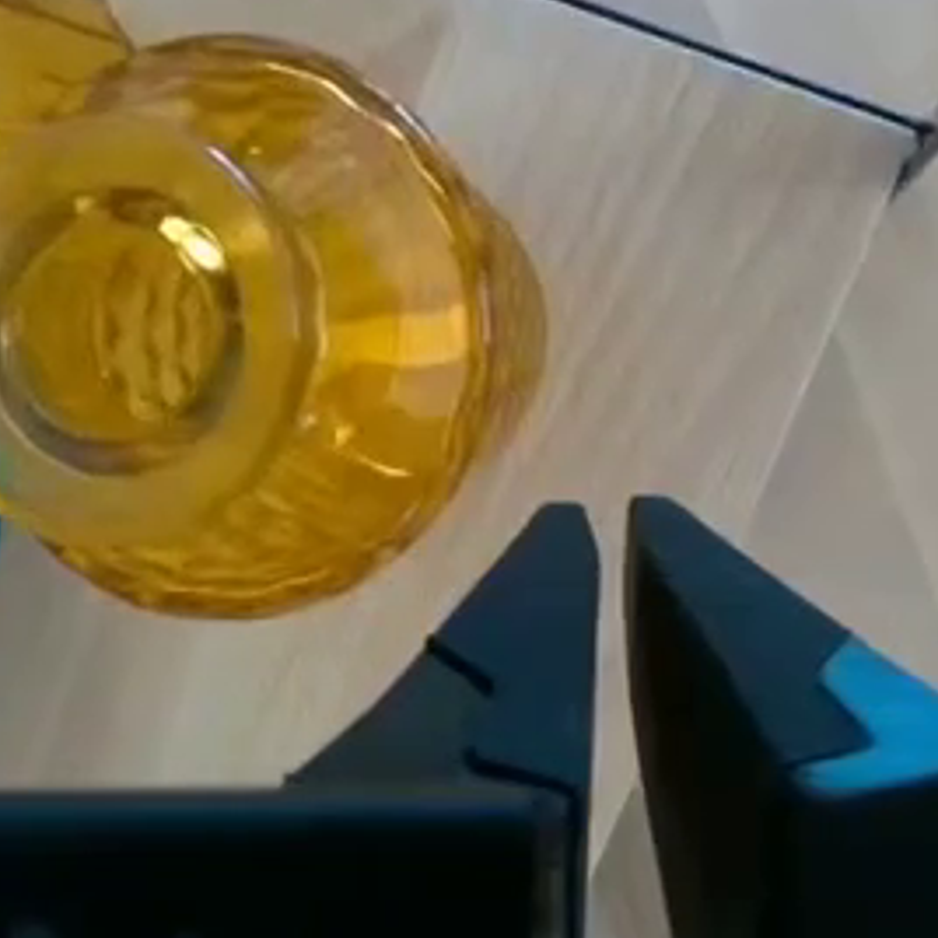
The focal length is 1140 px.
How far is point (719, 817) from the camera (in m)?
0.071
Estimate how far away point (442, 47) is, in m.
0.210
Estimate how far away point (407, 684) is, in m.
0.069
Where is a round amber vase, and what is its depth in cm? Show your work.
Position in the image: (232, 372)
Edge pixels: (22, 525), (420, 126)
Span in pixels = sqrt((420 - 22)^2 + (525 - 126)^2) = 564 px
Real span ≈ 6.4 cm
Distance = focal length * real span / span in pixels = 1140 * 6.4 / 564 = 12.9 cm
